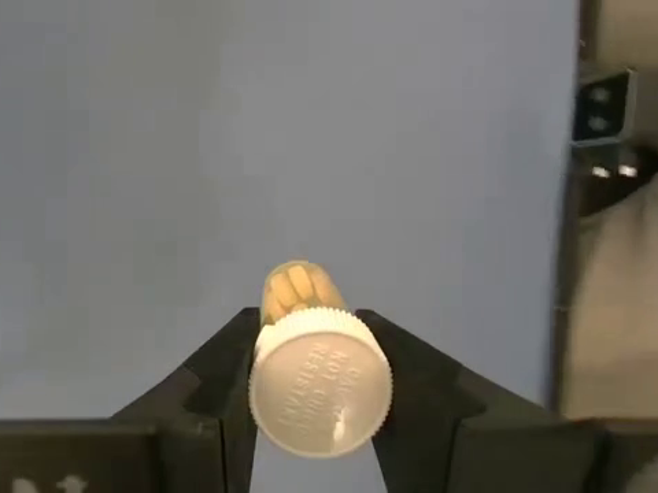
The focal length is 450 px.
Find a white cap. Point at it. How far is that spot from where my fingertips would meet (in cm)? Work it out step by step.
Where the fingertips would meet: at (309, 328), depth ≈ 11.0 cm
White cap: at (321, 378), depth ≈ 7.6 cm
Ahead = object depth − fingertip depth = 7.6 − 11.0 = -3.4 cm
Right of the fingertips ≈ -0.1 cm
Down from the fingertips ≈ 0.3 cm
Total distance = √(ahead² + right² + down²) = √((-3.4)² + (-0.1)² + 0.3²) = 3.4 cm
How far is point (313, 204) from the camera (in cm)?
30.6
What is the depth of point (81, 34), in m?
0.282
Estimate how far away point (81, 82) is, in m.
0.285
